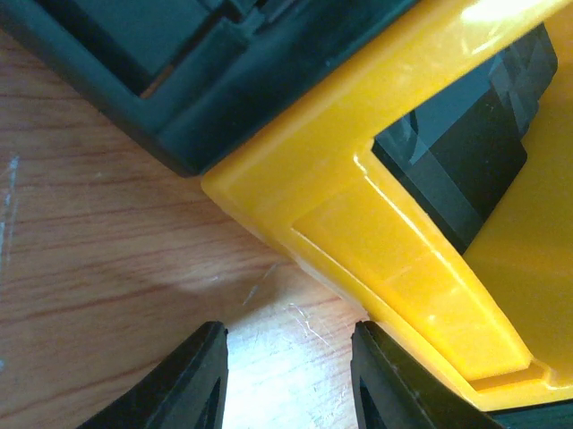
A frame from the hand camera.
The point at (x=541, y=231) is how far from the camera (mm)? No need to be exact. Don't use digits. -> one hundred twenty-five millimetres
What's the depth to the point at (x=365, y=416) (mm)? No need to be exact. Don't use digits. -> eighty-five millimetres
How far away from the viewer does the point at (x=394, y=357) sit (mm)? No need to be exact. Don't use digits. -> seventy-one millimetres
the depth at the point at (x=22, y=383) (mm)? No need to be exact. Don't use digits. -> seventy-four millimetres
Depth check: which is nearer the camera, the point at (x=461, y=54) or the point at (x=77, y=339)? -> the point at (x=461, y=54)
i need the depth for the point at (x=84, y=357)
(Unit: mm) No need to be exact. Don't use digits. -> eighty millimetres
